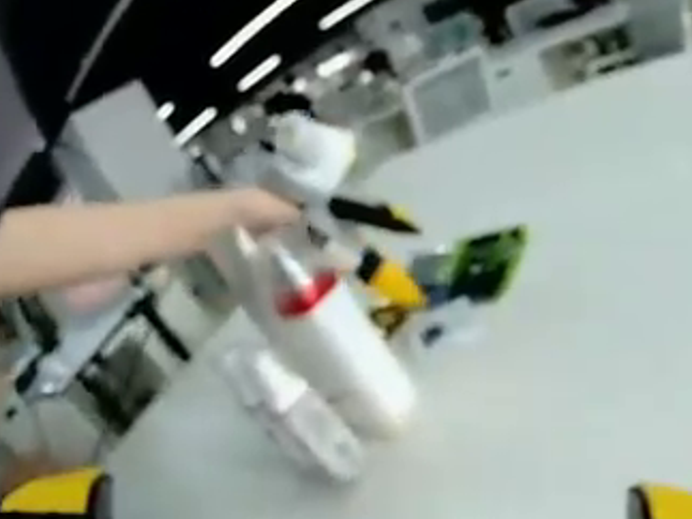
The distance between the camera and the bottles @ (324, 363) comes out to 0.29 m.
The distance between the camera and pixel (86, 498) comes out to 0.08 m.
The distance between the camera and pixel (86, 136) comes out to 3.91 m.
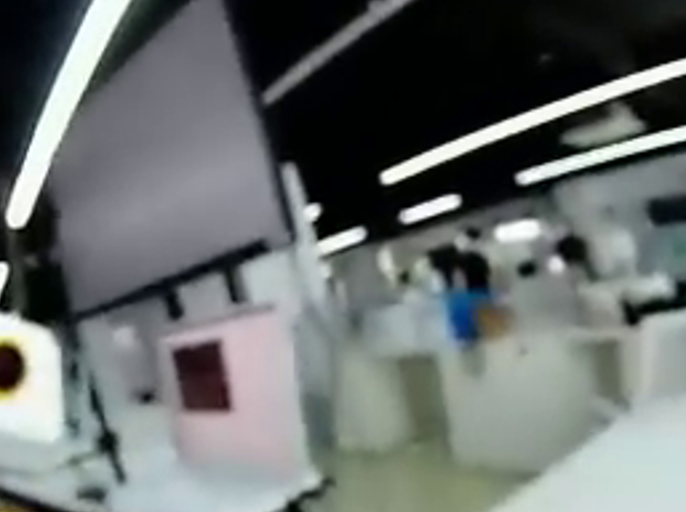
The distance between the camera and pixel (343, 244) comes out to 5.48 m.
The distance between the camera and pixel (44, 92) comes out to 2.89 m.
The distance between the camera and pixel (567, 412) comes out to 2.54 m.
